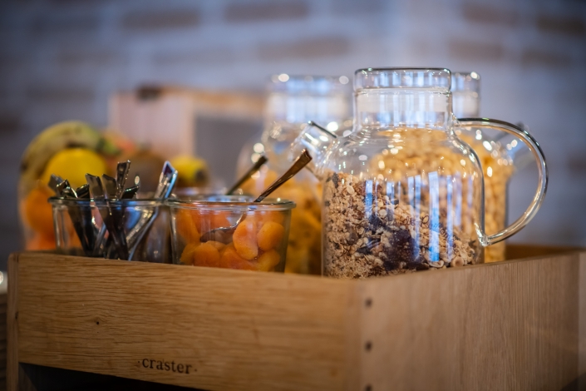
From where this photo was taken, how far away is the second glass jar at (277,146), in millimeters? Roughly 1098 millimeters.
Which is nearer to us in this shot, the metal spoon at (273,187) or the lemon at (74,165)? The nearer one is the metal spoon.
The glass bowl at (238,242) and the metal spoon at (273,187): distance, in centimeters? I'd say 7.1 centimeters.
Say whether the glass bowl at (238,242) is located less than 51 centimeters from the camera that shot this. nope
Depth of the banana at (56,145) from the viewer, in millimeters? Close to 1327 millimeters.
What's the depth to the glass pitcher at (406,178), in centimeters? Approximately 87.7 centimeters.
